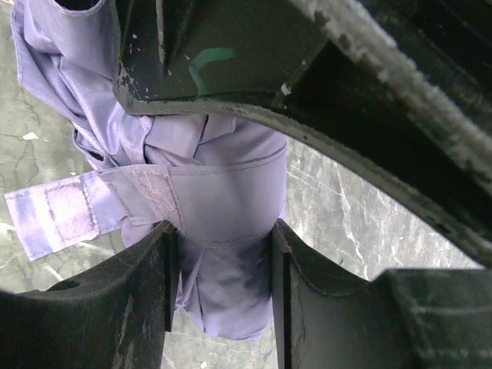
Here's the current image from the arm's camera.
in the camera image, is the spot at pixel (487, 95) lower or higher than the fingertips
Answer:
Higher
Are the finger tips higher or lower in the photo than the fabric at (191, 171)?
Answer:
Lower
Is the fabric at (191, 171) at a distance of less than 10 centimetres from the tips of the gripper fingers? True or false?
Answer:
True
